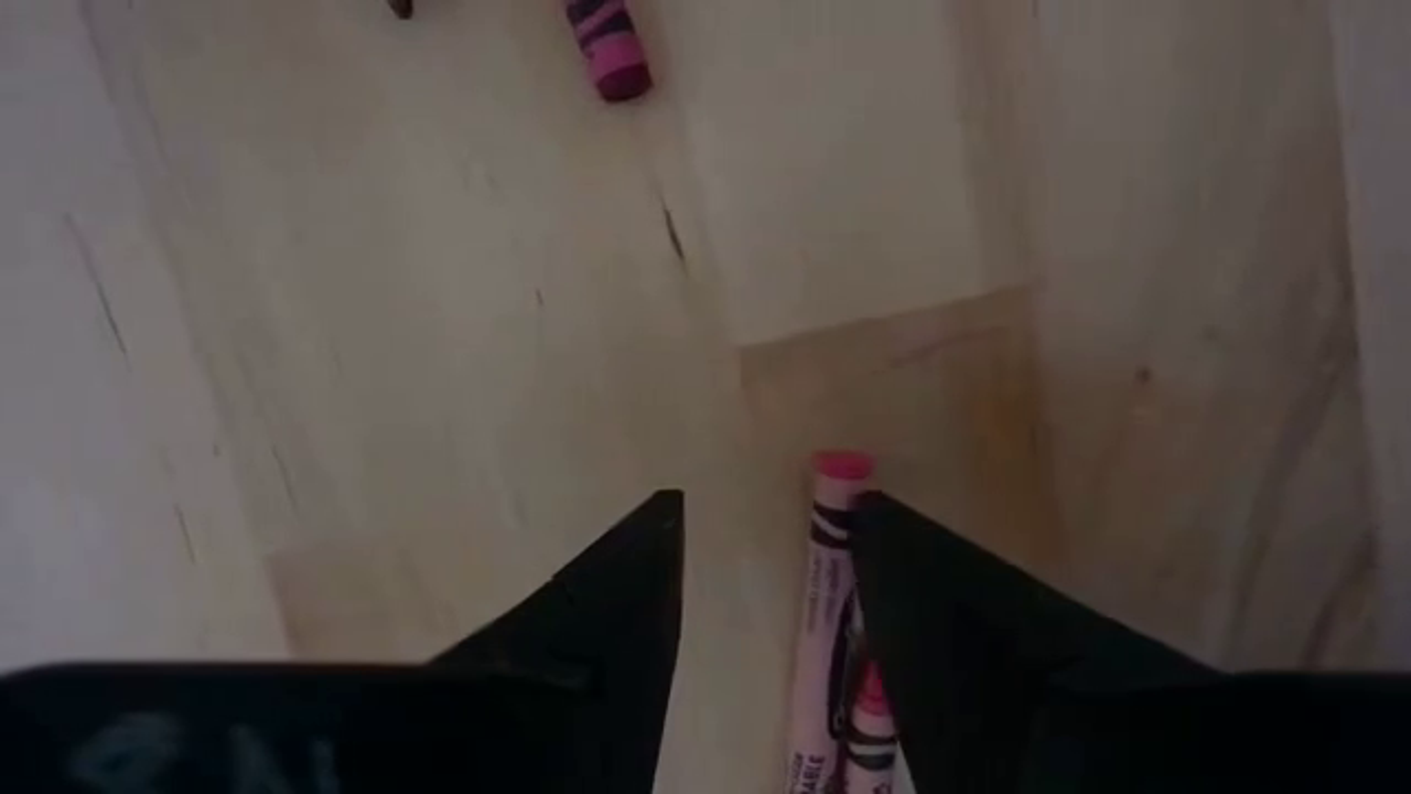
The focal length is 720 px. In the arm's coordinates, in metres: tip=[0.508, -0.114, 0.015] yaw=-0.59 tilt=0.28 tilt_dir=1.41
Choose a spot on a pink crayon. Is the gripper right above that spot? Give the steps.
Pink crayon: pixel (841, 466)
Spot straight below the gripper: (778, 514)
Offset right in the picture: about 0.010 m
Offset up in the picture: about 0.009 m
Picture right, in the arm's axes = (cos(yaw), sin(yaw)) = (cos(-0.59), sin(-0.59)) = (0.831, -0.556)
Picture up, in the arm's axes = (-sin(yaw), cos(yaw)) = (0.556, 0.831)
Move = offset right * picture right + offset up * picture up = 0.010 * (0.831, -0.556) + 0.009 * (0.556, 0.831) = (0.013, 0.002) m
Target = tip + move = (0.508, -0.114) + (0.013, 0.002) = (0.521, -0.112) m
Distance to move = sqrt(0.013^2 + 0.002^2) = 0.013 m
Lined up (within 0.02 m)? 0.013 < 0.02, so yes
